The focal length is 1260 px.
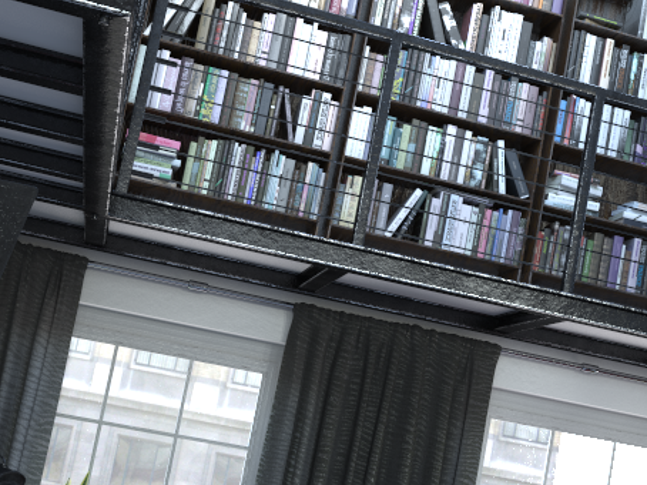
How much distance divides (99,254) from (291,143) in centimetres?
92

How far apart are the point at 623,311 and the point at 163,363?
199cm

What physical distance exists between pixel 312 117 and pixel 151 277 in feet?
3.09

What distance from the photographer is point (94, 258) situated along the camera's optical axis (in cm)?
538

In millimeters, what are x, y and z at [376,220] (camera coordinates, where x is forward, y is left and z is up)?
(5342, -227, 92)

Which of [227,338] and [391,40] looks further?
[227,338]

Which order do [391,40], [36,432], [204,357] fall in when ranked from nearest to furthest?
[391,40]
[36,432]
[204,357]

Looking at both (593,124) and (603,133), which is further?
(603,133)

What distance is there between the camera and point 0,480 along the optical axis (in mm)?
4423

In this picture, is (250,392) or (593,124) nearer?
(593,124)

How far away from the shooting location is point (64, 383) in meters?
5.43

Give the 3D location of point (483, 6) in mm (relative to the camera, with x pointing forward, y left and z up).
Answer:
(5686, -721, 1057)

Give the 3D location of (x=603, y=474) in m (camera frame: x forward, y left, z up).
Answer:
(5.80, -1.31, -1.09)

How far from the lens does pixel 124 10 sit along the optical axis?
90.3 inches

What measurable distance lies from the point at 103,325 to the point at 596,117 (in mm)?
2241

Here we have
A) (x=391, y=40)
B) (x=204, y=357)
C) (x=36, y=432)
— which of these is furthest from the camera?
(x=204, y=357)

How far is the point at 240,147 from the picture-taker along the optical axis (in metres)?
5.28

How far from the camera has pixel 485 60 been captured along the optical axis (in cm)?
482

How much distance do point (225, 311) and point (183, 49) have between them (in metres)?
1.10

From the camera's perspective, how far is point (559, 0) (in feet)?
18.5

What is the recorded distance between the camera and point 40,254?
524cm

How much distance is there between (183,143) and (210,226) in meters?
1.04

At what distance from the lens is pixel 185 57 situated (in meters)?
5.30
